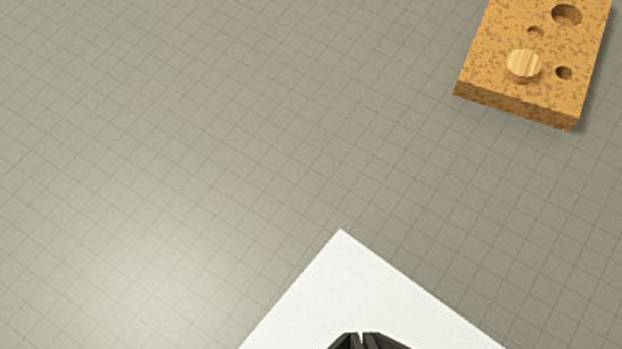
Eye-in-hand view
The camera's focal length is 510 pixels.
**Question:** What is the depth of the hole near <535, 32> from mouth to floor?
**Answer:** approximately 0.004 m

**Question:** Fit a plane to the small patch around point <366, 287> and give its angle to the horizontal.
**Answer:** approximately 0°

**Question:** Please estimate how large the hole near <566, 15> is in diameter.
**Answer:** approximately 0.020 m

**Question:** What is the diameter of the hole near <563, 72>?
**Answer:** approximately 0.011 m

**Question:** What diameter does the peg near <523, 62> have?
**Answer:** approximately 0.021 m

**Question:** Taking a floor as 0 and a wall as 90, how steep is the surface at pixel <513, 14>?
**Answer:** approximately 0°

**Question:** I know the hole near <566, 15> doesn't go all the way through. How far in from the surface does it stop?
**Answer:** approximately 0.011 m

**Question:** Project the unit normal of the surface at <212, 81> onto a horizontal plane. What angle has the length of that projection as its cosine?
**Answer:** approximately 90°

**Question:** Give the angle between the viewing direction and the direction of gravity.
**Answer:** approximately 28°

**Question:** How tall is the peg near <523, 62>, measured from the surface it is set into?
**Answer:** approximately 0.008 m

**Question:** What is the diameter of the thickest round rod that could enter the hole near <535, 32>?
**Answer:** approximately 0.011 m

